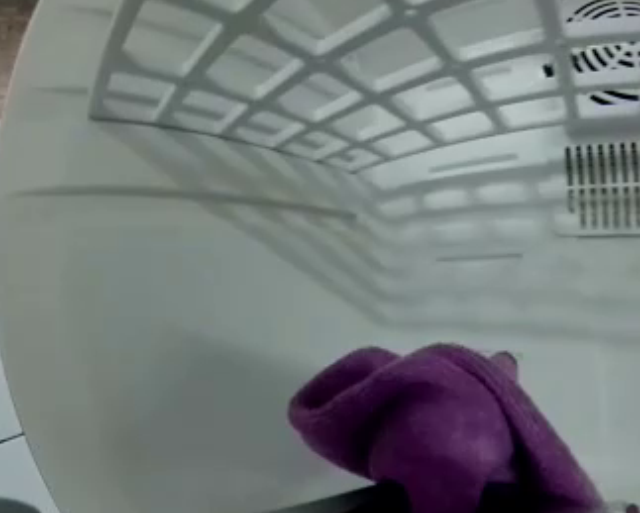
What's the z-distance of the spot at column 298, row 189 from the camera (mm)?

It's about 182mm away.

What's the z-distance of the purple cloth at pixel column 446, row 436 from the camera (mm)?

It's about 69mm away.

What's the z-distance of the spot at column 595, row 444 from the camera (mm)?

It's about 94mm away.

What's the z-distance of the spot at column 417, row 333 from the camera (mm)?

It's about 191mm away.

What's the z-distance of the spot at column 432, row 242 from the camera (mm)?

It's about 186mm away.

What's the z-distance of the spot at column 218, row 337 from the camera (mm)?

It's about 142mm away.

